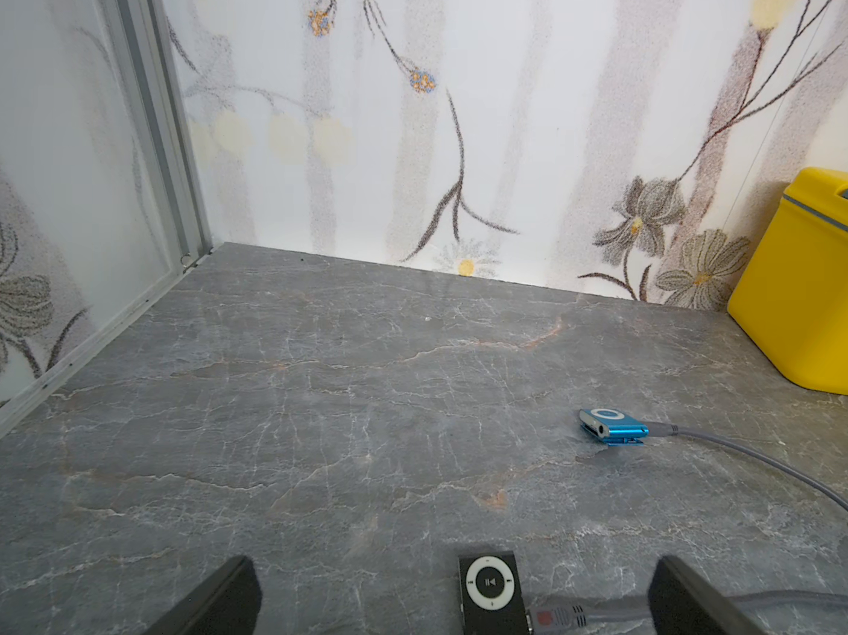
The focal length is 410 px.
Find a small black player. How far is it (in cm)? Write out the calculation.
Position in the image: (497, 630)
Endpoints: (461, 608), (522, 601)
Span in pixels = √((522 - 461)² + (608 - 601)²) = 61 px
Real span ≈ 2.8 cm
Depth = focal length · real span / span in pixels = 410 · 2.8 / 61 = 18.8 cm
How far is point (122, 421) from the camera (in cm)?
24.6
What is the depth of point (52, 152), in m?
0.330
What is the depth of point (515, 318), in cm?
40.0
